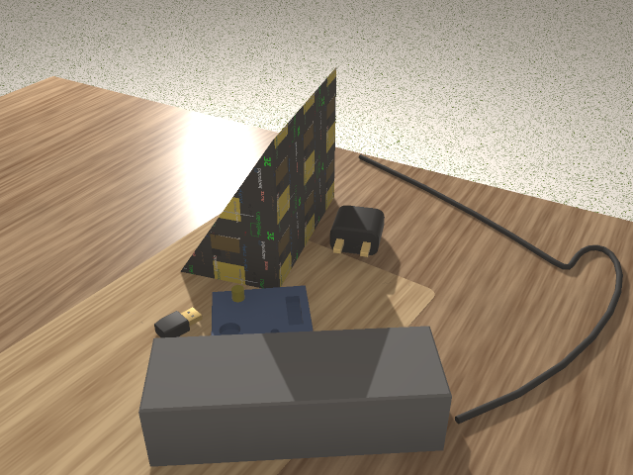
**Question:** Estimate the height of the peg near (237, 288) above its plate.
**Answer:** 0.9 cm

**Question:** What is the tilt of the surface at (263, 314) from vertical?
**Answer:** 90 degrees

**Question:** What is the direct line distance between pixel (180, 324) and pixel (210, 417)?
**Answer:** 11.9 cm

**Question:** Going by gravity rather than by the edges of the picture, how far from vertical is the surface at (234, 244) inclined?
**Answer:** 0 degrees

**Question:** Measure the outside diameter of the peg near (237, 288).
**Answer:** 0.9 cm

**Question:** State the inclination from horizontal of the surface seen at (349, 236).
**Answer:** 88 degrees

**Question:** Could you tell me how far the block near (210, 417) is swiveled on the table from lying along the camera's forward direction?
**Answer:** 86 degrees

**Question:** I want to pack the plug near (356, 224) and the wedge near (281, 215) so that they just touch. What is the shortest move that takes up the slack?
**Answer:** 1.9 cm

